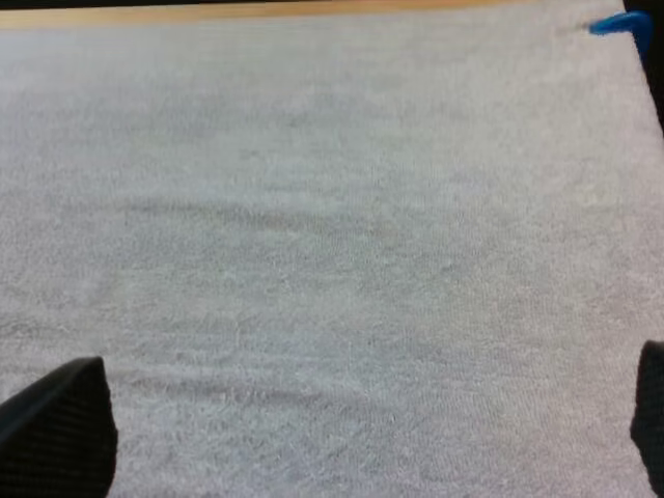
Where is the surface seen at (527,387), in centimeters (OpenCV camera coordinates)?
(10.3, 7.1, 34.9)

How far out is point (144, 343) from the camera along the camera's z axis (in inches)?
15.67

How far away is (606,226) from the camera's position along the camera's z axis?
1.391ft

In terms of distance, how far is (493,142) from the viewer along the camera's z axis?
497mm

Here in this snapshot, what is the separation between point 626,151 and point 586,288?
0.141 metres

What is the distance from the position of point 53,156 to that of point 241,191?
7.19 inches

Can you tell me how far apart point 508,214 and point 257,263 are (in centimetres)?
17.8

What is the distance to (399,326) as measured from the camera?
0.386 m

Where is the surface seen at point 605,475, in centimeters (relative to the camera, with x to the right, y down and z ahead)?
(13.0, 10.6, 31.2)

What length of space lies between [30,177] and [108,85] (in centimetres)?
13.8

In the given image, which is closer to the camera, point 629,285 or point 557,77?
point 629,285

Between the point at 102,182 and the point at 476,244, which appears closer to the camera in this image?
the point at 476,244

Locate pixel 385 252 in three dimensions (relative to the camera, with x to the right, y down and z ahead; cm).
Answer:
(3.1, -0.4, 43.0)

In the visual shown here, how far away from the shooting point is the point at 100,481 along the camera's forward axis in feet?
0.308

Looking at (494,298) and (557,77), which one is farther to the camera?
(557,77)

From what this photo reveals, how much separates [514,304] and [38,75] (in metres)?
0.530

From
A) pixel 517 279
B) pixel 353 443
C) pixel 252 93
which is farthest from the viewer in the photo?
pixel 252 93

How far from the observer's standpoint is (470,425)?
0.337 metres

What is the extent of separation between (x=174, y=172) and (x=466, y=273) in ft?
0.829

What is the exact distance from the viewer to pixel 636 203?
0.435 m

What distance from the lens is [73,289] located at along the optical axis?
437mm

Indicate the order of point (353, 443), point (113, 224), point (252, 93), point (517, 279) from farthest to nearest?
point (252, 93) > point (113, 224) > point (517, 279) > point (353, 443)

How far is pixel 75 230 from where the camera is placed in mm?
479
